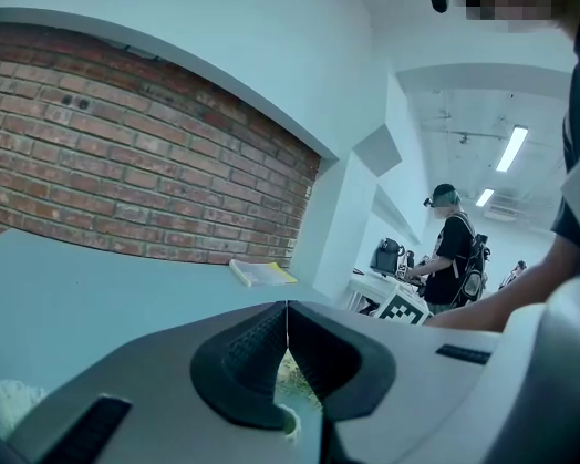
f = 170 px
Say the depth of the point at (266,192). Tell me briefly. Depth: 75.1cm.
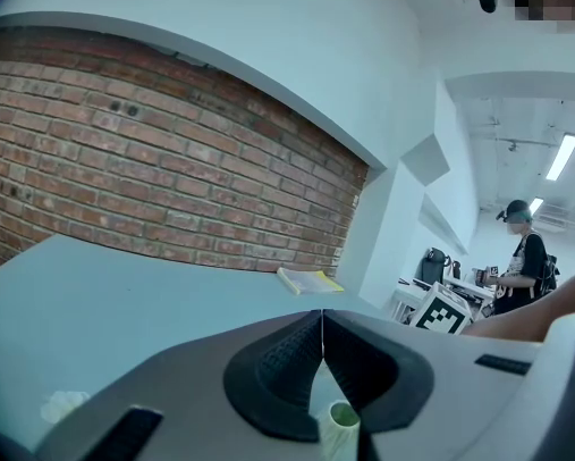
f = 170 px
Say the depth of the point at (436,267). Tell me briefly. Depth: 155.6cm.
